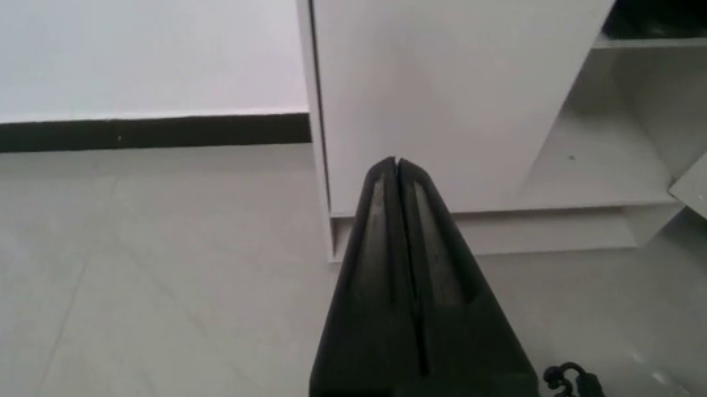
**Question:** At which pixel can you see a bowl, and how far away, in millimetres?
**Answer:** I don't see a bowl.

